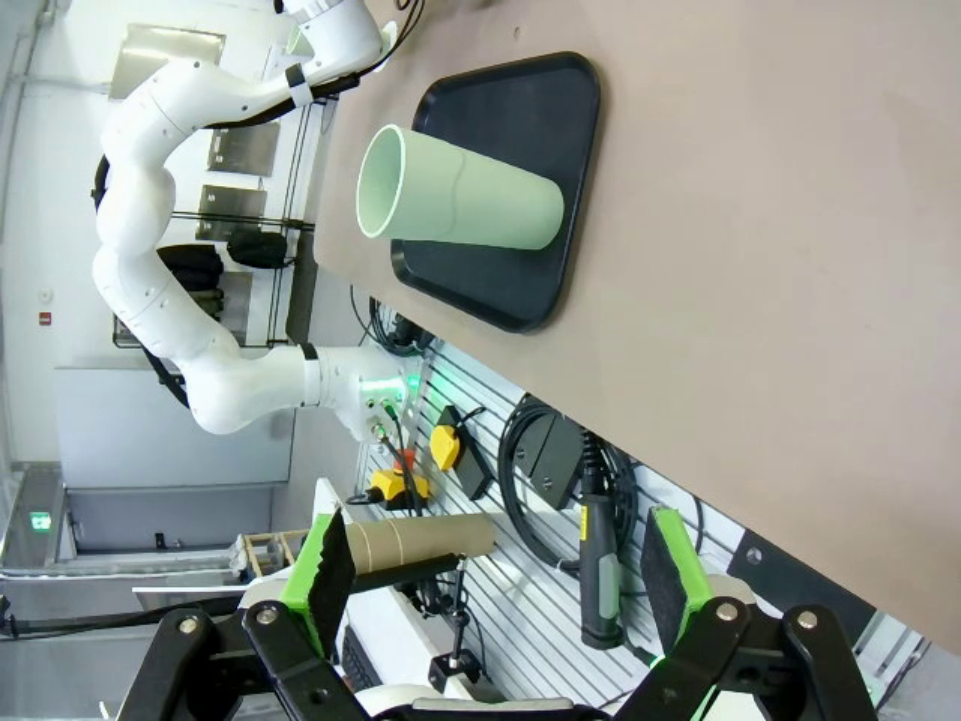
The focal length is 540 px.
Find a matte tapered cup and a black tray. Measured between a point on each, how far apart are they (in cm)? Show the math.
Matte tapered cup: pixel (425, 188), depth: about 36.6 cm
Black tray: pixel (526, 113), depth: about 49.5 cm
Offset across the image: about 15.3 cm
Depth offset = 49.5 - 36.6 = 12.9 cm
Straight-line distance = sqrt(offset across the image^2 + depth offset^2) = sqrt(15.3^2 + 12.9^2) = 20.0 cm
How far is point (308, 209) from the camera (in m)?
4.03
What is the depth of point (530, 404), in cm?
69.1
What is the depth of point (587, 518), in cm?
56.5
